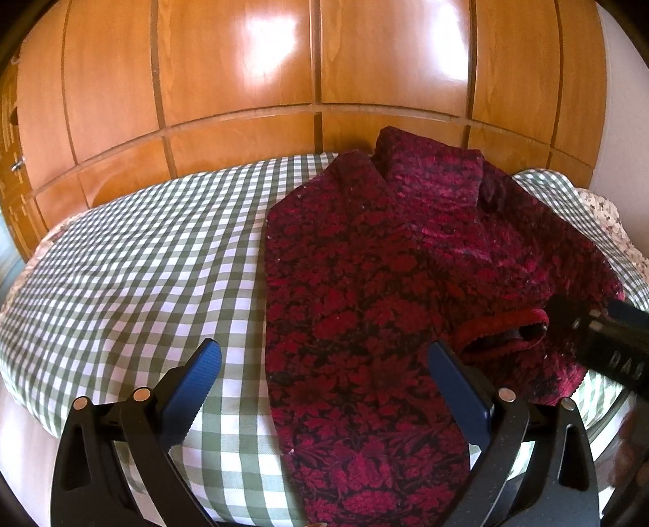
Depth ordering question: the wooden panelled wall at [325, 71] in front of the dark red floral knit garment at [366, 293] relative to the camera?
No
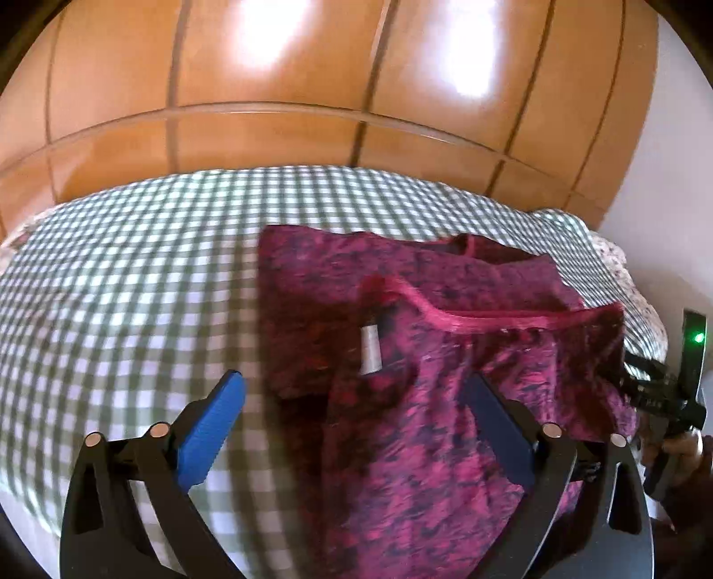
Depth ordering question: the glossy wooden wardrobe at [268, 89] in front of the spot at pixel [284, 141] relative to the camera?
Yes
